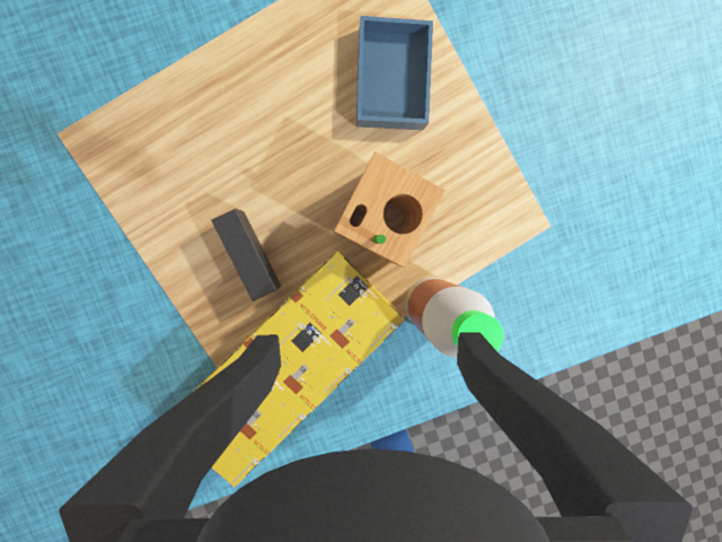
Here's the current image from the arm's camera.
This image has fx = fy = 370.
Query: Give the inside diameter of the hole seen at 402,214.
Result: 1 inch
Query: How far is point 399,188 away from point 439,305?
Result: 4 inches
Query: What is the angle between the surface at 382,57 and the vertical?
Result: 90°
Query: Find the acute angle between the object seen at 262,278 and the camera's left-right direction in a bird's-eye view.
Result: 65°
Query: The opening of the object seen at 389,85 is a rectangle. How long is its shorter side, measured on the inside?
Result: 2 inches
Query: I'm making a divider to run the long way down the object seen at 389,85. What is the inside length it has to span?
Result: 3 inches
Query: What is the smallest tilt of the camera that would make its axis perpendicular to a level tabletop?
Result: 6°
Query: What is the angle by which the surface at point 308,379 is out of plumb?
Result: 90°
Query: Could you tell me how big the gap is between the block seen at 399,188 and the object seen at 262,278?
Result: 3 inches
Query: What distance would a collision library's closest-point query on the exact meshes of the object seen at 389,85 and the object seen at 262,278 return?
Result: 5 inches
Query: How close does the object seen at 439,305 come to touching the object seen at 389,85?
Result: 5 inches
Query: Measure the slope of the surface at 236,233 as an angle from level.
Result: 0°
